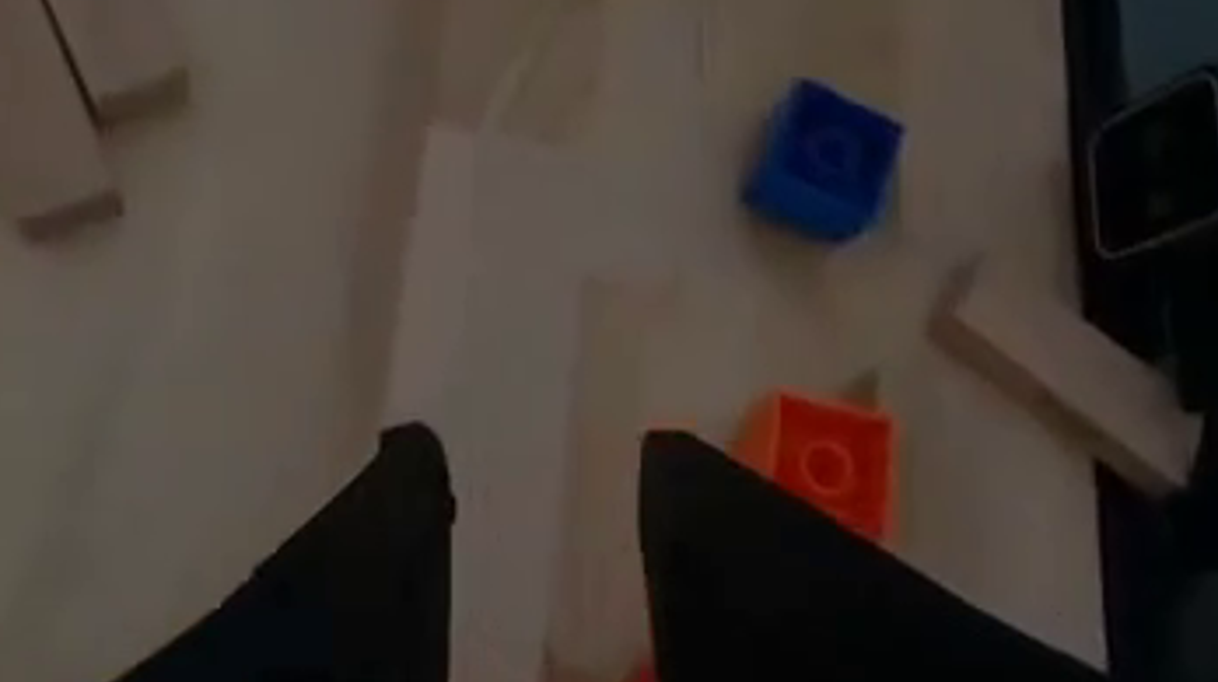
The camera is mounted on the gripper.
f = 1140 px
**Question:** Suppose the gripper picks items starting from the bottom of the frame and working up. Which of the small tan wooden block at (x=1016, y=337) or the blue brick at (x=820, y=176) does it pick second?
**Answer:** the blue brick

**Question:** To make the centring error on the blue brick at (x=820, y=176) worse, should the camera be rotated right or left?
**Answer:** left

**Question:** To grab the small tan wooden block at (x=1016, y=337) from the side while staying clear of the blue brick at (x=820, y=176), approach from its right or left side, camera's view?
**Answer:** right

